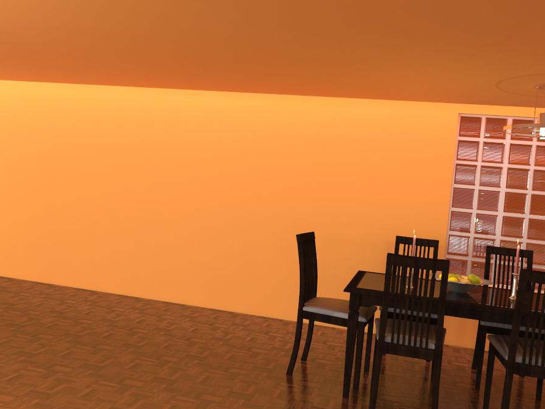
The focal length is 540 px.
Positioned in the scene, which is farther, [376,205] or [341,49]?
[376,205]

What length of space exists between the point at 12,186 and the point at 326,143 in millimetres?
2899

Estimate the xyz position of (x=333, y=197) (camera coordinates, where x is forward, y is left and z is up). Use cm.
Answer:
(423, -48, 5)

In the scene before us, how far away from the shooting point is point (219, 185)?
14.7 ft

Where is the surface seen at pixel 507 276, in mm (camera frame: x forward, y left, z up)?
(3440, -1497, -456)

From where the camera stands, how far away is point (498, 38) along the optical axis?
2.09 metres

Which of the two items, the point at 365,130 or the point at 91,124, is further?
the point at 91,124

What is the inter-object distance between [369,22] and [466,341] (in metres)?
2.79

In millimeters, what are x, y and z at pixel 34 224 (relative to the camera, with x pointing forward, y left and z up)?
(4925, 2136, -176)

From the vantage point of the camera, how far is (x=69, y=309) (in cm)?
409

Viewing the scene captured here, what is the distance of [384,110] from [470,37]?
2.02 metres

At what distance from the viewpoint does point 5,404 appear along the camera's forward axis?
2418 mm

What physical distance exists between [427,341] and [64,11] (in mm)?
2166

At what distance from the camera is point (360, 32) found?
2192mm

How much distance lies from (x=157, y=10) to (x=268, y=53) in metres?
0.69

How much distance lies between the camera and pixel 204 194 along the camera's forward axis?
4.51 metres

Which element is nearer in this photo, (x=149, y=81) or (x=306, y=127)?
(x=149, y=81)

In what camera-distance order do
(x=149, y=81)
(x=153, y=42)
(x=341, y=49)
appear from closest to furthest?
(x=341, y=49) < (x=153, y=42) < (x=149, y=81)

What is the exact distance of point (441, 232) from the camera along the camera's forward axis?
403 centimetres

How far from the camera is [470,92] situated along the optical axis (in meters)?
3.17

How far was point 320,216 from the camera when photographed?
4.26 metres

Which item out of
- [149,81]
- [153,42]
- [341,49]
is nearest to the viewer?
[341,49]

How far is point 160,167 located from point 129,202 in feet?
1.37
